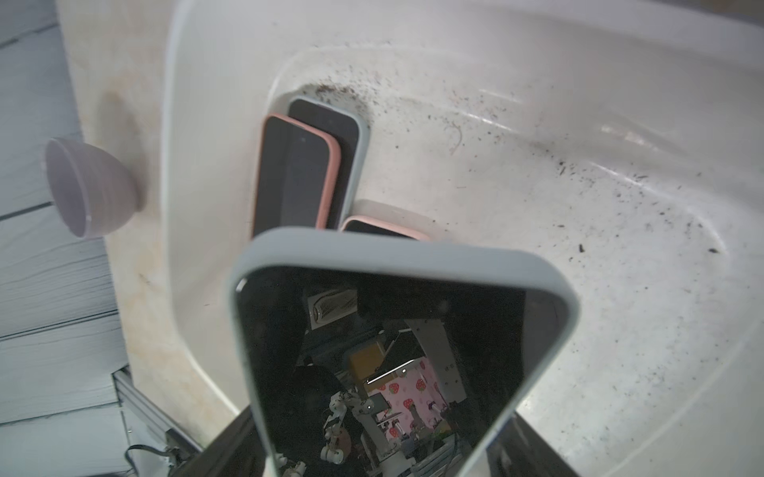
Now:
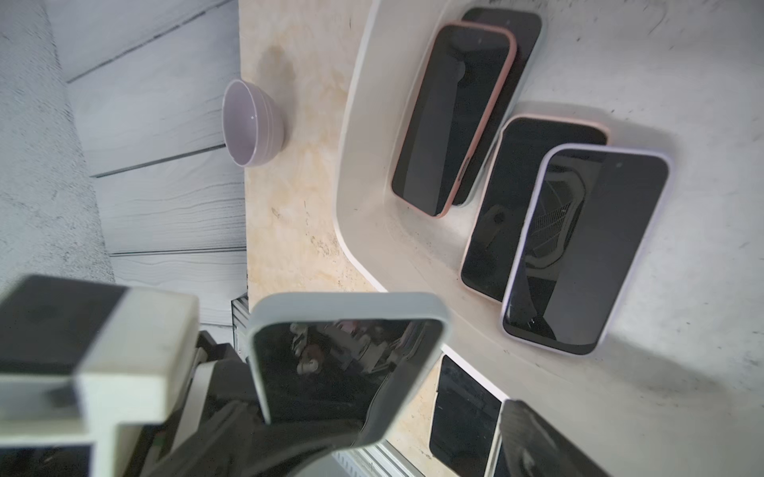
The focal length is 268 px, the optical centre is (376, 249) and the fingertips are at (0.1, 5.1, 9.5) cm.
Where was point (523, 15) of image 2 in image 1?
[342, 117]
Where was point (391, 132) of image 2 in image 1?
[239, 216]
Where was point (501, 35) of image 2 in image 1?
[319, 138]
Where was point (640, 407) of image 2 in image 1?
out of view
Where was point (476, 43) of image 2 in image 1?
[301, 141]
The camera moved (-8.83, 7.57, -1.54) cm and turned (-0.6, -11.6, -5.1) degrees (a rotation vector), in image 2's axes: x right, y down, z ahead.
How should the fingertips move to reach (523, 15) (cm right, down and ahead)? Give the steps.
Same point in image 1: (342, 117)
Lens distortion: small
Without the rotation = (342, 117) rotated by (0.6, 11.6, 5.1) degrees = (408, 113)
Shift in x = 408 - 523 = -115 px
Pixels from centre = 408 - 376 = 32 px
Depth = (focal length * move right - pixels from centre * move ahead) / shift = (268 * (-8.83) - 32 * (-1.54)) / (-115) = (-2366.44 - (-49.28)) / (-115) = -2317.16 / (-115) = 20.1 cm
Right of the camera: about 11.0 cm
Down from the camera: about -16.4 cm
From the fingertips = (right, down, depth) - fingertips = (11.0, -16.4, 20.1) - (0.1, 5.1, 9.5) = (10.9, -21.5, 10.6) cm
Would the fingertips close on that exact spot? no
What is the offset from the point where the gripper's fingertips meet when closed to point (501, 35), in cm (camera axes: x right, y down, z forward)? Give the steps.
Same point in image 1: (319, 138)
Lens distortion: small
Without the rotation = (319, 138) rotated by (0.6, 11.6, 5.1) degrees = (384, 135)
Shift in x = 384 - 501 = -117 px
Pixels from centre = 384 - 376 = 8 px
Depth = (focal length * move right - pixels from centre * move ahead) / shift = (268 * (-8.83) - 8 * (-1.54)) / (-117) = (-2366.44 - (-12.32)) / (-117) = -2354.12 / (-117) = 20.1 cm
Right of the camera: about 9.4 cm
Down from the camera: about -15.0 cm
From the fingertips = (right, down, depth) - fingertips = (9.4, -15.0, 20.1) - (0.1, 5.1, 9.5) = (9.3, -20.1, 10.6) cm
Would the fingertips close on that exact spot? no
